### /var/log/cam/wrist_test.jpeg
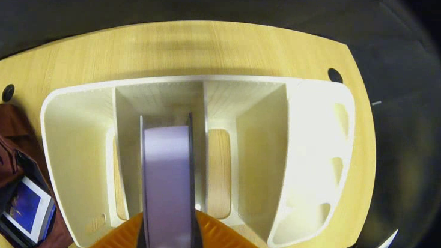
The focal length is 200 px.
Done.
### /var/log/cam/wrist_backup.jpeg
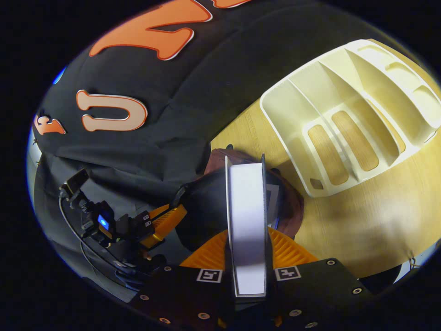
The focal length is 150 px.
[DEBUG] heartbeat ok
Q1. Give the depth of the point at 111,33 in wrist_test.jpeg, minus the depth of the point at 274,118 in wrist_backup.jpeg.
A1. 7.0 centimeters.

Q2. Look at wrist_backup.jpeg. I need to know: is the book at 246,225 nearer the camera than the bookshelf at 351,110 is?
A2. Yep.

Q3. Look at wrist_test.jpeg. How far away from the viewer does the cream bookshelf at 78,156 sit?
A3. 20.7 centimeters.

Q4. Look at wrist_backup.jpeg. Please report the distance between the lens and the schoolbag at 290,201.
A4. 31.7 centimeters.

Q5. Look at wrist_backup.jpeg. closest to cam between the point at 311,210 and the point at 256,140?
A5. The point at 311,210.

